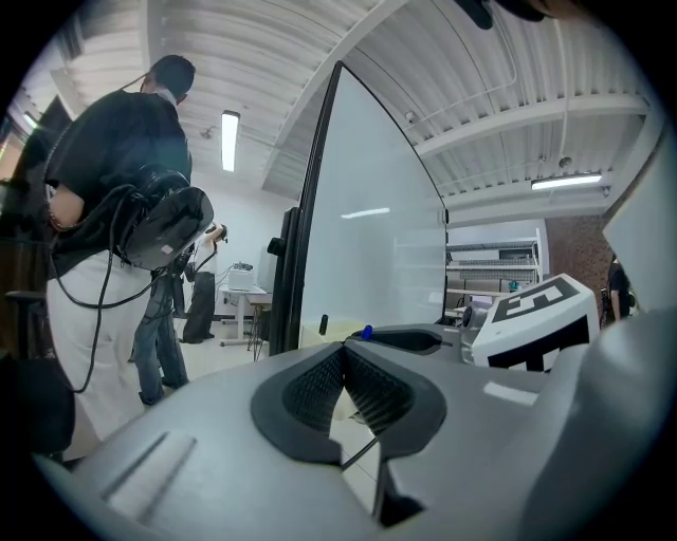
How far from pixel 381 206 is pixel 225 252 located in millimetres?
3064

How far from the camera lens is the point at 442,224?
1.033 m

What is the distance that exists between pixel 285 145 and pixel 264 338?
111.59 inches

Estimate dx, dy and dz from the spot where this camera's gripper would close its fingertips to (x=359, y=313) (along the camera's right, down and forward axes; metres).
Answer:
(0.036, 0.047, 0.226)

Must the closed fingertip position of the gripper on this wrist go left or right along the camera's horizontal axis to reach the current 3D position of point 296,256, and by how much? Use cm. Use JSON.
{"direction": "left", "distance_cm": 6.9}

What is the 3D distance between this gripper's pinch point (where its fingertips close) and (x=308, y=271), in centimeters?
15.3

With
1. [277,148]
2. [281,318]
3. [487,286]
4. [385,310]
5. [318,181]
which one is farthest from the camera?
[487,286]

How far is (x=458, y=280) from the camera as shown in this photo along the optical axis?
362.6 cm

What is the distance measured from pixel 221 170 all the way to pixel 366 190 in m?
3.450

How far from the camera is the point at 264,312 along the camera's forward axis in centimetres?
206.8

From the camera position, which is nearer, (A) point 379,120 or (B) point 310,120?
(A) point 379,120

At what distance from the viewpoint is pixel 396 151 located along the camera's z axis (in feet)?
1.626

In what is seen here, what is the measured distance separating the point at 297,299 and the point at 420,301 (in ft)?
1.950

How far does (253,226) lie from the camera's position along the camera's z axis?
9.533 ft

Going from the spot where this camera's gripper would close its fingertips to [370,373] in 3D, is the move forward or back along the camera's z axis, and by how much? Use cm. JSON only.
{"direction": "back", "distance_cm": 3.0}

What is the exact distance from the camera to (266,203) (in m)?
3.069

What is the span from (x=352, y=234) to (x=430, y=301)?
2.239 ft

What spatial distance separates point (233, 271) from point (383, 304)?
1986mm

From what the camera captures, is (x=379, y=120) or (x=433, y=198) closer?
(x=379, y=120)

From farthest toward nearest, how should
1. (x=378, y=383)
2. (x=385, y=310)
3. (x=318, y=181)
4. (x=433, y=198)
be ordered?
(x=433, y=198)
(x=385, y=310)
(x=318, y=181)
(x=378, y=383)

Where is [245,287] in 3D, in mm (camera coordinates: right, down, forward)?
(-1212, 271, 1899)

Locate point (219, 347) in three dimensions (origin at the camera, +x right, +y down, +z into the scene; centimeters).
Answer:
(-155.6, 104.5, 166.3)

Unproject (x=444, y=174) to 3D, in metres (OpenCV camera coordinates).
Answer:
(1.823, -1.597, 2.227)

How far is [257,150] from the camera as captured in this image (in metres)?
2.009

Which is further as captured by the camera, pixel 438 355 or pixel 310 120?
pixel 310 120

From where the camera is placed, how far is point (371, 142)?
1.245ft

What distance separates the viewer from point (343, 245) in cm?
30.0
